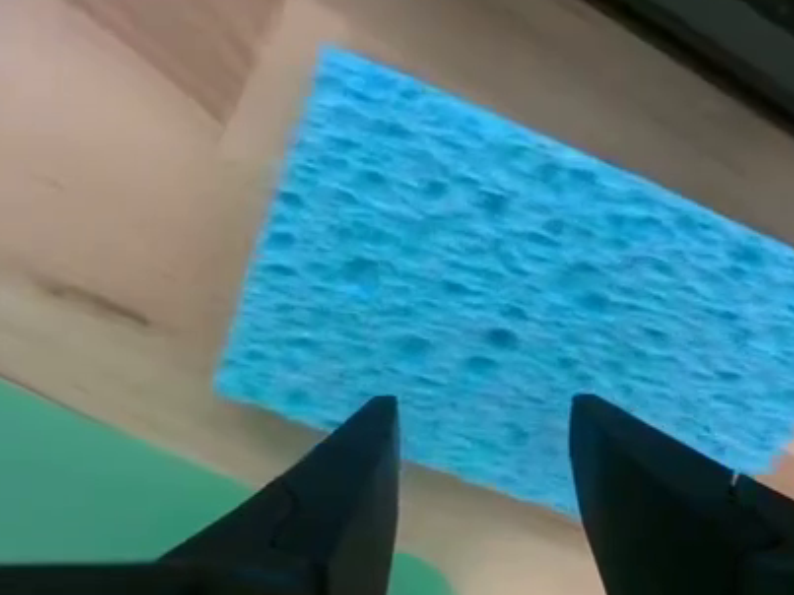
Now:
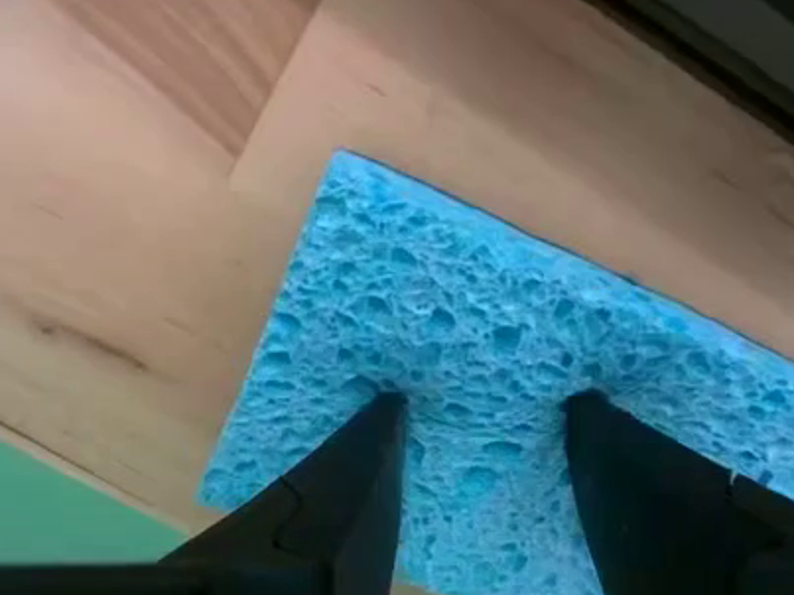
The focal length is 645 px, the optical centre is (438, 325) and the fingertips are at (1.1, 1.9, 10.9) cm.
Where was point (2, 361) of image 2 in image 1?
[15, 323]
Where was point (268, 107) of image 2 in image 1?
[251, 76]
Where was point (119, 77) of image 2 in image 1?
[112, 57]
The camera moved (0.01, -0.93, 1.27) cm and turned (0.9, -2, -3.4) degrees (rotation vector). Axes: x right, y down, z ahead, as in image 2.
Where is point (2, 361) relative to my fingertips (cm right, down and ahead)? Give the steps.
In image 1: (15, 323)
Lens distortion: small
Without the rotation = (15, 323) rotated by (-0.9, 2, 3.4) degrees = (47, 309)
Shift in y = 309 - 361 = -52 px
Pixels from centre = 309 - 325 = -16 px
Depth = (focal length · move down - pixels from centre · move ahead) / shift = (645 · (-0.93) - (-16) · 1.27) / (-52) = (-599.85 - (-20.32)) / (-52) = -579.53 / (-52) = 11.1 cm
Right of the camera = (x - centre x) · depth / focal length = (2 - 438) · 11.1 / 645 = -7.5 cm
Down from the camera = (y - centre y) · depth / focal length = (361 - 325) · 11.1 / 645 = 0.6 cm
From the fingertips = (right, down, depth) - fingertips = (-7.5, 0.6, 11.1) - (1.1, 1.9, 10.9) = (-8.6, -1.3, 0.2) cm
Would closing now pinch that exact spot? no
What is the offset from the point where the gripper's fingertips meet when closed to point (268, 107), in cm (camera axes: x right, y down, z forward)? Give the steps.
In image 1: (251, 76)
Lens distortion: small
Without the rotation = (251, 76) rotated by (-0.9, 2, 3.4) degrees = (291, 80)
Shift in y = 80 - 107 = -27 px
Pixels from centre = 80 - 325 = -245 px
Depth = (focal length · move down - pixels from centre · move ahead) / shift = (645 · (-0.93) - (-245) · 1.27) / (-27) = (-599.85 - (-311.15)) / (-27) = -288.7 / (-27) = 10.7 cm
Right of the camera = (x - centre x) · depth / focal length = (268 - 438) · 10.7 / 645 = -2.8 cm
Down from the camera = (y - centre y) · depth / focal length = (107 - 325) · 10.7 / 645 = -3.6 cm
From the fingertips = (right, down, depth) - fingertips = (-2.8, -3.6, 10.7) - (1.1, 1.9, 10.9) = (-3.9, -5.5, -0.2) cm
Would closing now pinch that exact spot? no
